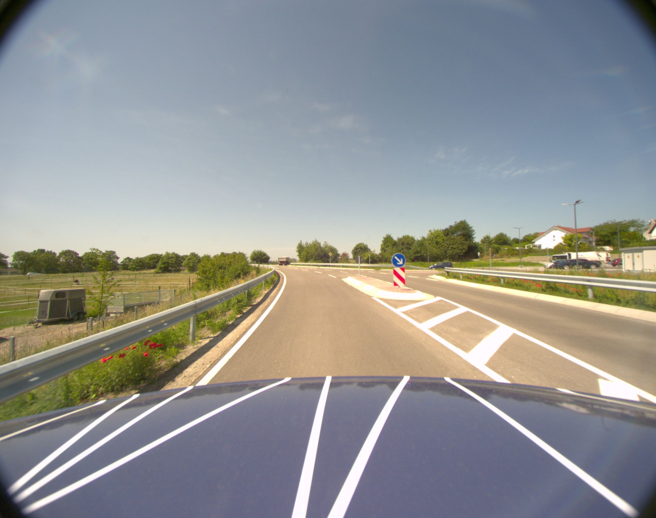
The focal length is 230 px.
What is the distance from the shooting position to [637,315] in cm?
646

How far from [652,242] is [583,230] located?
17985 mm

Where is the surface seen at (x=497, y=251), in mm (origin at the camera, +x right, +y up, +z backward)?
(58253, 3494, -79548)

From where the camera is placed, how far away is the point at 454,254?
2810 inches

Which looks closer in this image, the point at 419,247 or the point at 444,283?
the point at 444,283

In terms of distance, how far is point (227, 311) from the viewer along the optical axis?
7.56m

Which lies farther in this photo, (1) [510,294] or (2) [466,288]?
(2) [466,288]

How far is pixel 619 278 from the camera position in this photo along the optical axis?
15.2m

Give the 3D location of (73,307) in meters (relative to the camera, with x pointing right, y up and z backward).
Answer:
(-21.45, -3.89, -19.35)

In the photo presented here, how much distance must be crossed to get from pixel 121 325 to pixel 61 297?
673 inches

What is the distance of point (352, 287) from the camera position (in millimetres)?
12492

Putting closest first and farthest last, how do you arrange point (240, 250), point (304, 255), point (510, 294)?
1. point (510, 294)
2. point (240, 250)
3. point (304, 255)

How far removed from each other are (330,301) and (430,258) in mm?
70744

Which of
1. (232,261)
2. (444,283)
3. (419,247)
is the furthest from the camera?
(419,247)

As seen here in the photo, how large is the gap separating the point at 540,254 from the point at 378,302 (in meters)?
85.7

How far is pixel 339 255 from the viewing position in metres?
69.2

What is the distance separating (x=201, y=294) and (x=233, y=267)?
5111 millimetres

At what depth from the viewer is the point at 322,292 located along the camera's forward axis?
435 inches

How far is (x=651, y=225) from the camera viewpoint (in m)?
72.4

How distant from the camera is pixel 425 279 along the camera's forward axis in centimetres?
1821

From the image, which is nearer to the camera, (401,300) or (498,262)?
(401,300)

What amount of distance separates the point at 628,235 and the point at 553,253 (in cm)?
2567

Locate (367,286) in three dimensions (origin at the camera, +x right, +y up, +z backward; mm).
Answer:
(1986, -1270, -11866)
